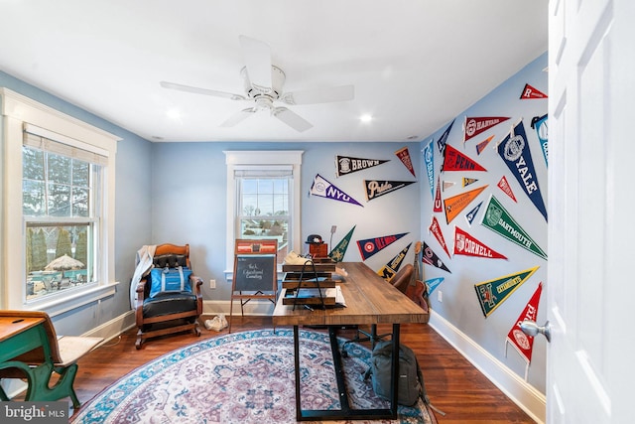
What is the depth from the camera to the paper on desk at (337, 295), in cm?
174.3
